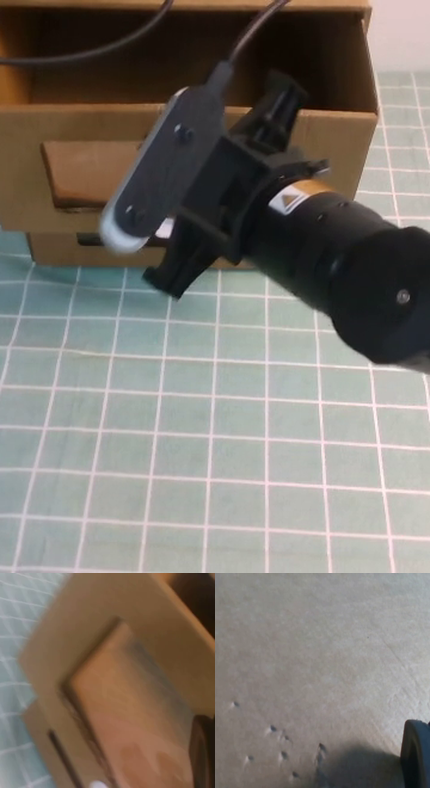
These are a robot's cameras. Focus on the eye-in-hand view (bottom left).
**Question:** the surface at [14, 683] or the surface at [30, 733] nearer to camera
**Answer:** surface at [30, 733]

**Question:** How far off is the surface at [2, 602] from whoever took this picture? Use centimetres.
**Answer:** 49.5

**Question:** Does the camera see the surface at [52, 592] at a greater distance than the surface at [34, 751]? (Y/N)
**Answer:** Y

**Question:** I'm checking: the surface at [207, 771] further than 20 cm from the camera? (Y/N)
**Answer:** N

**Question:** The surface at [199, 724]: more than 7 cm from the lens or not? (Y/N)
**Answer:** Y

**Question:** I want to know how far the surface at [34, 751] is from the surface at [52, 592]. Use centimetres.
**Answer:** 42.5

